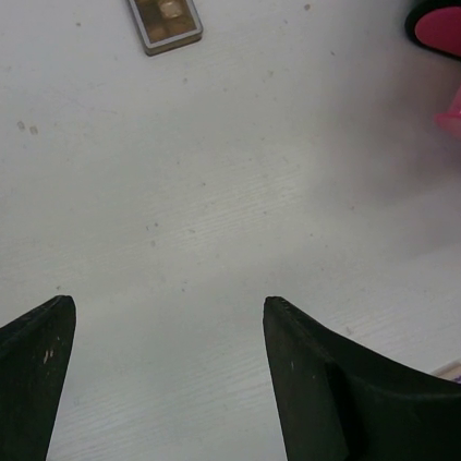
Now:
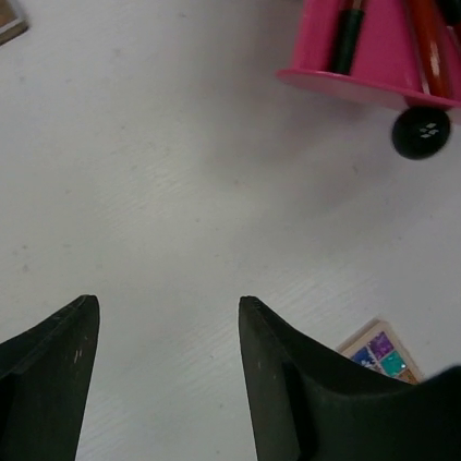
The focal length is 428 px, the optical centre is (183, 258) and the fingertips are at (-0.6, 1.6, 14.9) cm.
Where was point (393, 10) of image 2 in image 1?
out of view
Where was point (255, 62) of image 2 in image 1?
[392, 106]
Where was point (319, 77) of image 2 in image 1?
out of view
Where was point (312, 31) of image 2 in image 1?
out of view
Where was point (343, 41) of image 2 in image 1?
out of view
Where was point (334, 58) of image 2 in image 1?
out of view
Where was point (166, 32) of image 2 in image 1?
[315, 64]
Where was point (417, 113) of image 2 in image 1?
out of view
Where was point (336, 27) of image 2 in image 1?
out of view
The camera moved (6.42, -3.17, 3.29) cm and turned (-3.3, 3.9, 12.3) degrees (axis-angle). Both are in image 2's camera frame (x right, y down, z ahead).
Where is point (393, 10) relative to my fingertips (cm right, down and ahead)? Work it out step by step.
In image 1: out of view, so can't triangulate
Estimated depth ≈ 23.2 cm
Right of the camera ≈ 11.6 cm
Down from the camera ≈ -13.7 cm
Offset = (right, down, depth) − fingertips = (11.6, -13.7, 23.2) − (-0.6, 1.6, 14.9) = (12.2, -15.3, 8.3) cm
Between the fingers? no
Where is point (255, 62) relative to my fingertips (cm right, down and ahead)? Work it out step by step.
In image 1: (392, 106)
Lens distortion: small
Corrected for the turn = (392, 106) rotated by (3.3, -3.9, -12.3) degrees = (323, 44)
Shift in x = 323 − 255 = 68 px
Pixels from centre = 323 − 183 = 140 px
Depth = (focal length × move right − pixels from centre × move ahead) ÷ shift = (428 × 6.42 − 140 × 3.29) ÷ 68 = (2747.76 − 460.6) ÷ 68 = 2287.16 ÷ 68 = 33.6 cm
Right of the camera ≈ 5.7 cm
Down from the camera ≈ -15.6 cm
Offset = (right, down, depth) − fingertips = (5.7, -15.6, 33.6) − (-0.6, 1.6, 14.9) = (6.3, -17.2, 18.7) cm
Between the fingers? no
